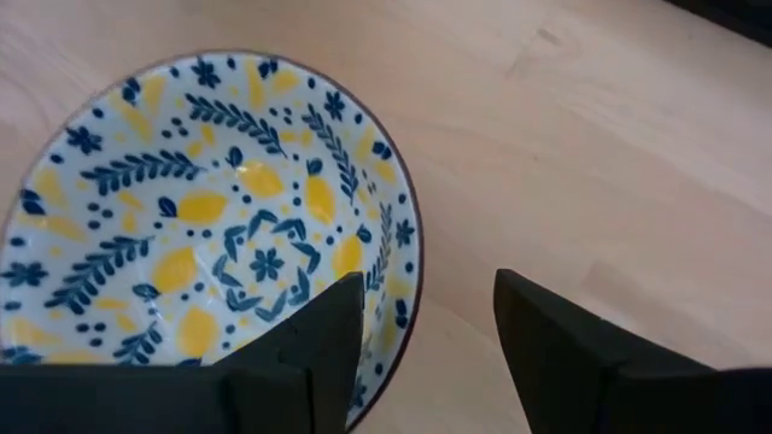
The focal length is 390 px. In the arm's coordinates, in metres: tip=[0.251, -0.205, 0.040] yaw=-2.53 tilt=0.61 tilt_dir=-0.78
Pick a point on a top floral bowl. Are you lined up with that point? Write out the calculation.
Top floral bowl: pixel (215, 193)
Going straight down, the gripper lands at: (426, 287)
Offset right in the picture ≈ -0.081 m
Offset up in the picture ≈ 0.038 m
Picture right, in the arm's axes = (cos(yaw), sin(yaw)) = (cos(-2.53), sin(-2.53)) = (-0.819, -0.574)
Picture up, in the arm's axes = (-sin(yaw), cos(yaw)) = (0.574, -0.819)
Move = offset right × picture right + offset up × picture up = -0.081 × (-0.819, -0.574) + 0.038 × (0.574, -0.819) = (0.088, 0.015) m
Target = tip + move = (0.251, -0.205) + (0.088, 0.015) = (0.339, -0.190) m
Distance to move = √(0.088² + 0.015²) = 0.089 m
Lined up (within 0.02 m)? 0.089 ≥ 0.02, so no
